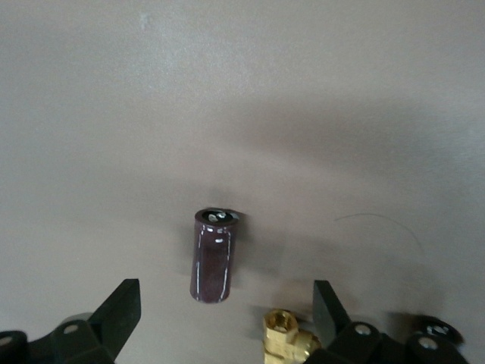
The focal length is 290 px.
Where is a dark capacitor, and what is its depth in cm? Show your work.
Pixel: (214, 256)
Edges: (211, 303), (217, 207)
Apparent span = √((217 − 211)² + (303 − 207)²) = 96 px
True span ≈ 6.6 cm
Depth = focal length × true span ÷ apparent span = 290 × 6.6 ÷ 96 = 19.9 cm
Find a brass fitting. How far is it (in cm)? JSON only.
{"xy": [287, 334], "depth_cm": 20.8}
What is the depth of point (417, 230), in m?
0.198
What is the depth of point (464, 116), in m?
0.175
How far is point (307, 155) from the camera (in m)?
0.194
